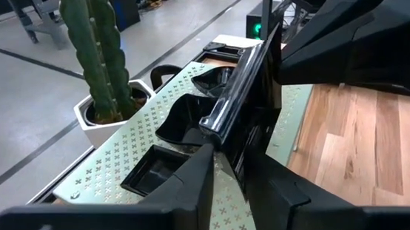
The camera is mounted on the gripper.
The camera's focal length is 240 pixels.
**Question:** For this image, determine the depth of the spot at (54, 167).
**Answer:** 158.9 cm

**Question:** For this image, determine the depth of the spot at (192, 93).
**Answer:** 40.1 cm

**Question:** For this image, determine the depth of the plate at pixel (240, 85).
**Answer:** 10.5 cm

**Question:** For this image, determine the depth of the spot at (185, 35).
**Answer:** 313.3 cm

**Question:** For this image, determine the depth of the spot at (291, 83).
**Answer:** 12.3 cm

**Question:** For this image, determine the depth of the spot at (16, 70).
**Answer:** 275.8 cm

